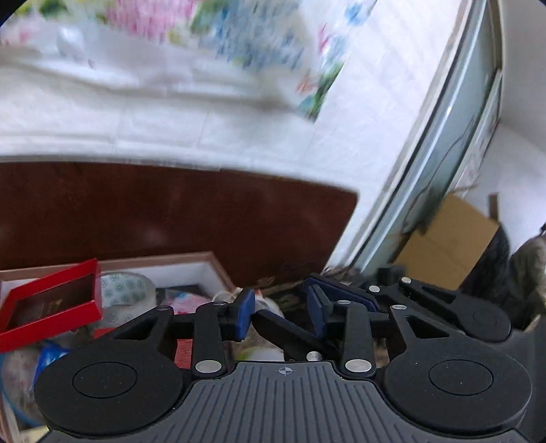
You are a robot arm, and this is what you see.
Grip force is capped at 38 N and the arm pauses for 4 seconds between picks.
Question: What distance separates the cardboard box at <213, 261> from the camera, in centimeters? No need to be exact.
Answer: 33

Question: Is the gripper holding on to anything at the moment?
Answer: I can't see anything clearly held between its black fingers.

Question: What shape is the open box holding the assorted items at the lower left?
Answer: It looks rectangular, with straight sides and an open top.

Question: What's the difference between how far pixel <227, 206> is and how far pixel <182, 183> is from the camera, in centimeters? No need to be exact.
Answer: 6

Question: How much more remote from the camera is pixel <424, 64> than the dark brown panel at <170, 211>, in centimeters? No need to be exact.
Answer: 21

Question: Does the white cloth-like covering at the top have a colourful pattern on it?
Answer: Yes, it does.

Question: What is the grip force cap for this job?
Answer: 38 N

Question: Depth estimate for pixel <474, 131>, please. Report lengths in centimeters. No need to be exact.
Answer: 115

